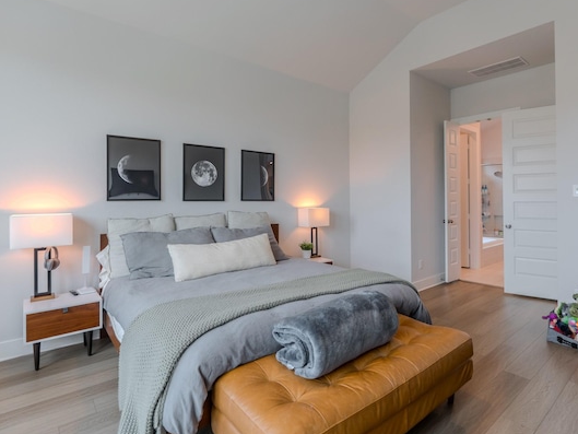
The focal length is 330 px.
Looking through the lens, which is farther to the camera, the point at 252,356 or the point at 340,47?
the point at 340,47

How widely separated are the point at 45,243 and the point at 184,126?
163 cm

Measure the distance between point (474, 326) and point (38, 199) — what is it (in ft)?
13.1

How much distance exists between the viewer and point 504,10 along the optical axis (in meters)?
3.25

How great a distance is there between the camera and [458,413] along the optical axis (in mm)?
1782

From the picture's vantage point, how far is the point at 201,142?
3.61 metres

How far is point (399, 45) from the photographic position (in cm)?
424

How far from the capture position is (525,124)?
3.85 metres

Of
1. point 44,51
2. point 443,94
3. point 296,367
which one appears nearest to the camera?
point 296,367

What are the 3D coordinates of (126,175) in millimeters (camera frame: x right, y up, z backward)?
(-1509, 387, -3187)

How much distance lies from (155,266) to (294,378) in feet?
5.60

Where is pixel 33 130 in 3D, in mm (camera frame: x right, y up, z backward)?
(-2049, 695, -2806)

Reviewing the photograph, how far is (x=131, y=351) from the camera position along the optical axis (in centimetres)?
172

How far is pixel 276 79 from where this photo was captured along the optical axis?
13.6 ft

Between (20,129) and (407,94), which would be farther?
(407,94)

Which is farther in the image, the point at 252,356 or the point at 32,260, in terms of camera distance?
the point at 32,260

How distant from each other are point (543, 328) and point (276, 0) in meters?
4.06

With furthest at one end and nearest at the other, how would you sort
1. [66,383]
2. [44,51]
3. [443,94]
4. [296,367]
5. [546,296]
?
[443,94] → [546,296] → [44,51] → [66,383] → [296,367]

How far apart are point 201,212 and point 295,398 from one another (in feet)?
8.57

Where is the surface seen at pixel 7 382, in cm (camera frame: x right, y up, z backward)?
(-193, -114, -241)

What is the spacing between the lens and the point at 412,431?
5.53ft

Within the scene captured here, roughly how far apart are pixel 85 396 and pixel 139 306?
0.75 metres

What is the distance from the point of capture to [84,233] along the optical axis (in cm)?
302
